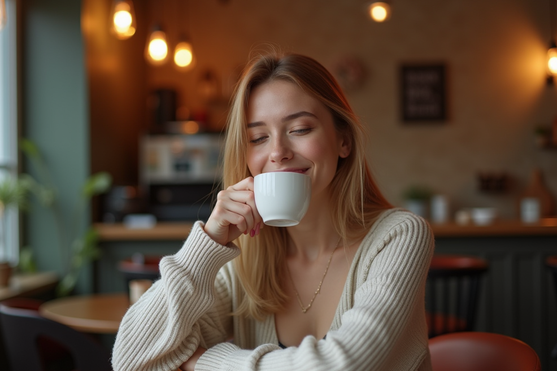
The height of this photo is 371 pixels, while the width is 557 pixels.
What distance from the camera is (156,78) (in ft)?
20.7

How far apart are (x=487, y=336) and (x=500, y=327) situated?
267 centimetres

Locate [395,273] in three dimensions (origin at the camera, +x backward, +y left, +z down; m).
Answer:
(-1.20, -0.23, 0.17)

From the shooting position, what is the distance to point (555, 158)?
603cm

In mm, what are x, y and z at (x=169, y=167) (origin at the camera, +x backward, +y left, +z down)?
(-5329, 973, -161)

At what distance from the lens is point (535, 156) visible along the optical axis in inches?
238

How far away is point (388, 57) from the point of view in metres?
6.16

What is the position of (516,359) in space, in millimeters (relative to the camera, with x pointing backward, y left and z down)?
(-1367, -529, 389)

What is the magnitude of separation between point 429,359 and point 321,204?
1.44 feet

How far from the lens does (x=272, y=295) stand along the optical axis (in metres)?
1.47

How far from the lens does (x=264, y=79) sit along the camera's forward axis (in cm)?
145

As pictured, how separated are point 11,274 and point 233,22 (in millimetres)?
3788

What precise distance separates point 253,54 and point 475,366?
0.97 m

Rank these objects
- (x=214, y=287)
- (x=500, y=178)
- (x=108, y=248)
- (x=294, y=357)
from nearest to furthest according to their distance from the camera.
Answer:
(x=294, y=357) < (x=214, y=287) < (x=108, y=248) < (x=500, y=178)

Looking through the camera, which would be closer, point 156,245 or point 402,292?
point 402,292

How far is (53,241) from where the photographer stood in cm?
404

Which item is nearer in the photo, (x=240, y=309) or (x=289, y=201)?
(x=289, y=201)

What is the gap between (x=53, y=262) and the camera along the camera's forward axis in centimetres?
403

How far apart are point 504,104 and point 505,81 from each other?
0.23 m

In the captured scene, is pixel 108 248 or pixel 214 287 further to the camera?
pixel 108 248

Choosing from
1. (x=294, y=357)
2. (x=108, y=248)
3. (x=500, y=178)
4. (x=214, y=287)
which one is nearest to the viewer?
(x=294, y=357)

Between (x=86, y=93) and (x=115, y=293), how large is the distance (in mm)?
1374

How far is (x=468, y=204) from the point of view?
19.9ft
